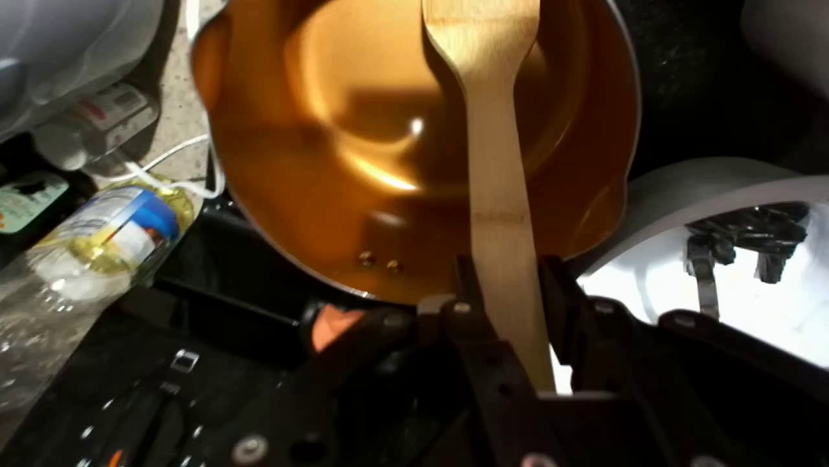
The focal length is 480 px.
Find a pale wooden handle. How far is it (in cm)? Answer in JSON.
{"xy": [499, 205], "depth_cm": 17.6}
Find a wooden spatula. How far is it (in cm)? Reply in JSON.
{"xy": [482, 31], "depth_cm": 20.8}
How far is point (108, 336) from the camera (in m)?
0.329
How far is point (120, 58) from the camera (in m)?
0.384
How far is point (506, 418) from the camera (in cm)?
7.9
